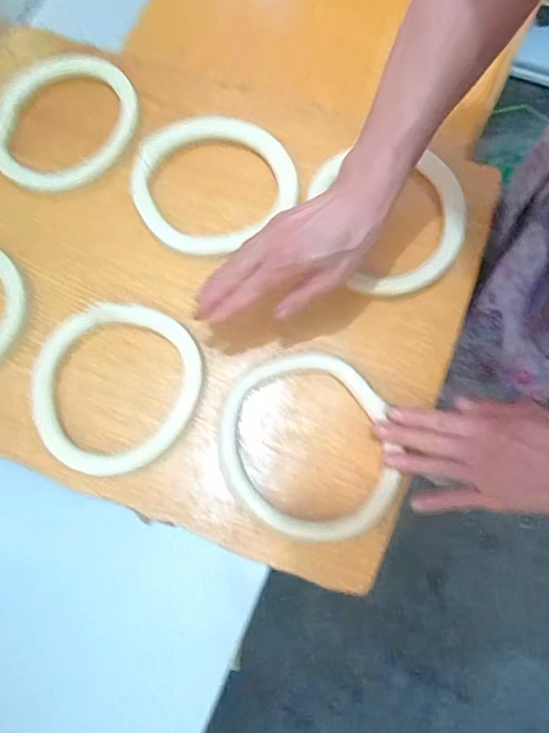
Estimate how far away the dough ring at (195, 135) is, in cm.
50.8
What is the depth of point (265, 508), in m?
0.43
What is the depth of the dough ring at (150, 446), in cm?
45.3
